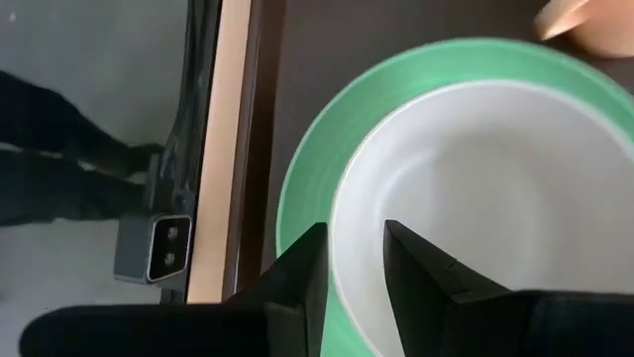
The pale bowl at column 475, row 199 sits 0.152 meters from the gripper's fingertips.
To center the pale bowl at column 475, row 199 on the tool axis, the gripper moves 0.097 meters to the right and 0.038 meters down.
